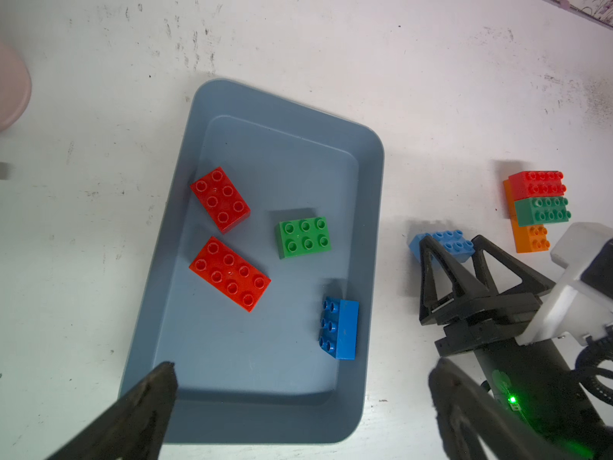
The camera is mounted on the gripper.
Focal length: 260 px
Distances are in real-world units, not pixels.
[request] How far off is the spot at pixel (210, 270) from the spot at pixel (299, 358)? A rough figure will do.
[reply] Approximately 12cm.
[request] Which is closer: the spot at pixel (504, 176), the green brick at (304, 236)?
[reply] Looks like the green brick at (304, 236).
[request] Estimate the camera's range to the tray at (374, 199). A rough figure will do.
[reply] 27cm or so.
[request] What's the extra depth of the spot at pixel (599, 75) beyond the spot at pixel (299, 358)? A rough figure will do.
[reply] 22cm more distance.
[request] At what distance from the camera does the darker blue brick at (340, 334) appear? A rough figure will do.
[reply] Roughly 23cm.
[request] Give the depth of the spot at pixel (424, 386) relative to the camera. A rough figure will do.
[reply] Roughly 28cm.
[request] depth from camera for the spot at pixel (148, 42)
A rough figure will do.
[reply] It's about 25cm away.
